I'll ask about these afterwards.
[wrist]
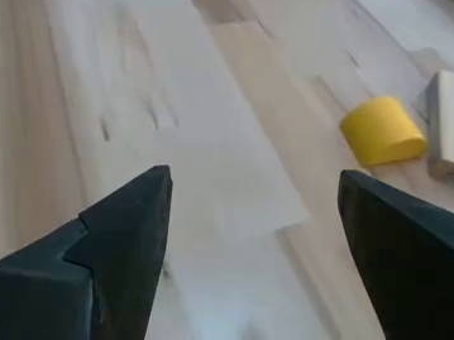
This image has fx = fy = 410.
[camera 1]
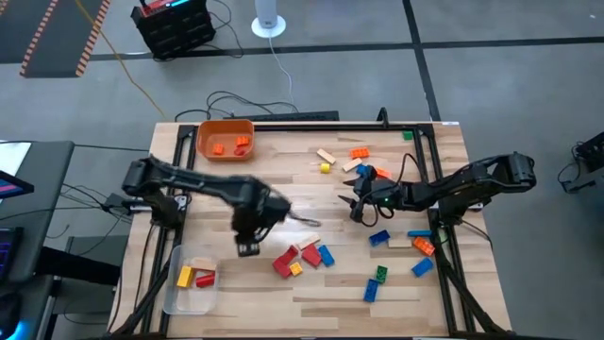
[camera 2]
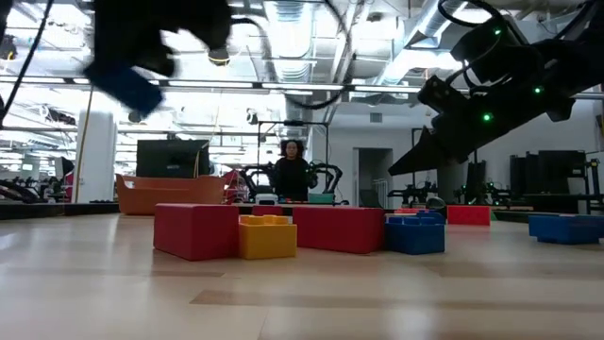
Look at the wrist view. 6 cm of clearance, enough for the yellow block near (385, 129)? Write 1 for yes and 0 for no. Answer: 1
